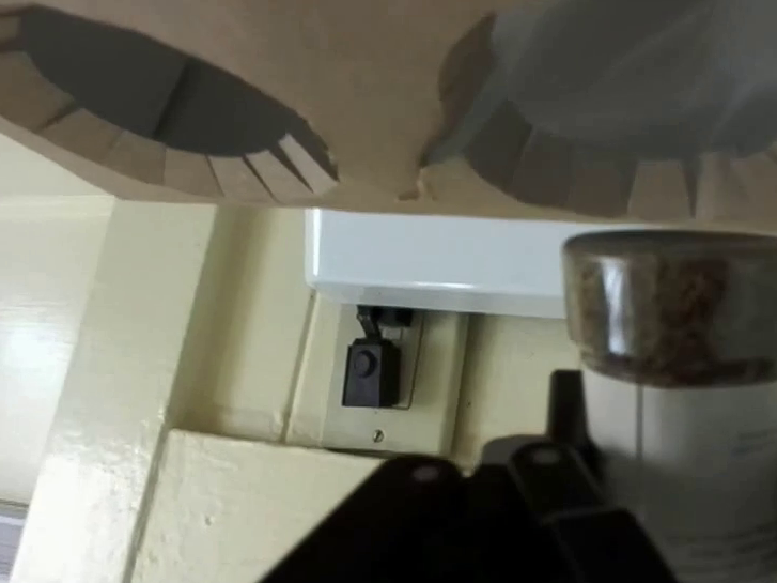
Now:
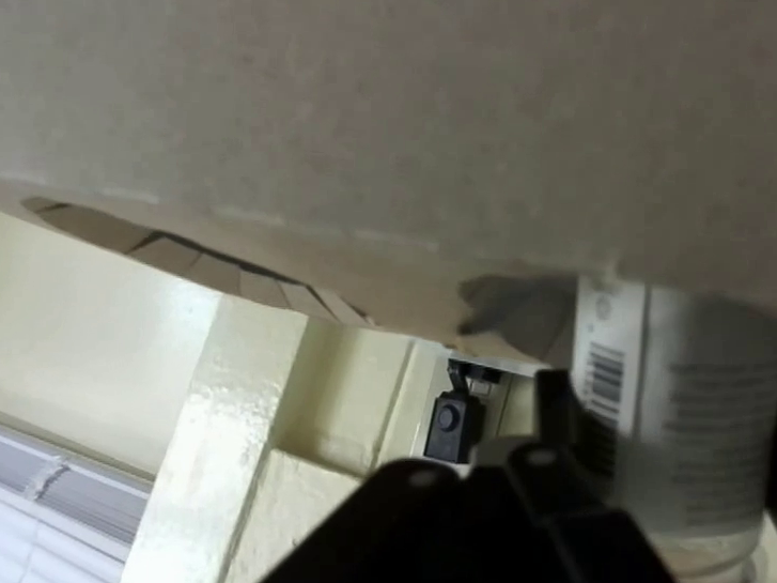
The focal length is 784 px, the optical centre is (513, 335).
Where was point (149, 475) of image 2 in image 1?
[13, 501]
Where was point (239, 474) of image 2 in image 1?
[136, 460]
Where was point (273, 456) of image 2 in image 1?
[172, 436]
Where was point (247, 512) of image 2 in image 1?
[150, 500]
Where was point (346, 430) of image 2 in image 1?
[250, 401]
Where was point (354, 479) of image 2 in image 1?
[267, 447]
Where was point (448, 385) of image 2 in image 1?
[360, 332]
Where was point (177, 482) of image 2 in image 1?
[63, 481]
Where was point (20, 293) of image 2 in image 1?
out of view
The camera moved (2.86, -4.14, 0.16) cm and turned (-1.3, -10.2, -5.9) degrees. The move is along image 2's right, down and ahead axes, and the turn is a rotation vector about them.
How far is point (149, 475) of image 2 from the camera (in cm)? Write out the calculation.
Same point in image 1: (13, 501)
Lens distortion: small
With the camera's turn undone = (13, 501) rotated by (1.3, 10.2, 5.9) degrees = (181, 428)
Disparity in y = 428 − 475 = -47 px
Pixels from centre = 428 − 335 = 93 px
Depth = (focal length × move down − pixels from centre × move ahead) ÷ disparity = (784 × (-4.14) − 93 × 0.16) ÷ (-47) = (-3245.76 − 14.88) ÷ (-47) = -3260.64 ÷ (-47) = 69.4 cm
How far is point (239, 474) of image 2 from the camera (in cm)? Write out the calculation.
Same point in image 1: (136, 460)
Lens distortion: small
With the camera's turn undone = (136, 460) rotated by (1.3, 10.2, 5.9) degrees = (287, 404)
Disparity in y = 404 − 474 = -70 px
Pixels from centre = 404 − 335 = 69 px
Depth = (focal length × move down − pixels from centre × move ahead) ÷ disparity = (784 × (-4.14) − 69 × 0.16) ÷ (-70) = (-3245.76 − 11.04) ÷ (-70) = -3256.8 ÷ (-70) = 46.5 cm
